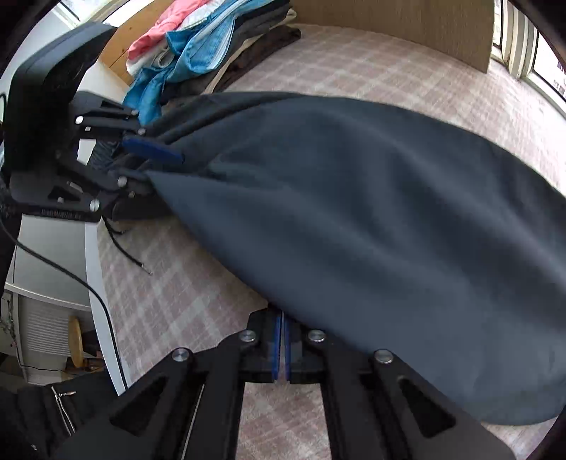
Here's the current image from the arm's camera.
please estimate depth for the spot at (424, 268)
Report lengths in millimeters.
Somewhere near 100 mm.
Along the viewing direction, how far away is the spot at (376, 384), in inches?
It's about 2.2 in away.
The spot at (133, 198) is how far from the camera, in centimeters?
Maybe 15.3 cm.
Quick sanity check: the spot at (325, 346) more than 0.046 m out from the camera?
Yes
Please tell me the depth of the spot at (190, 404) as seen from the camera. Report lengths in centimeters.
The depth is 5.1 cm.
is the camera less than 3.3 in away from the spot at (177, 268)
No
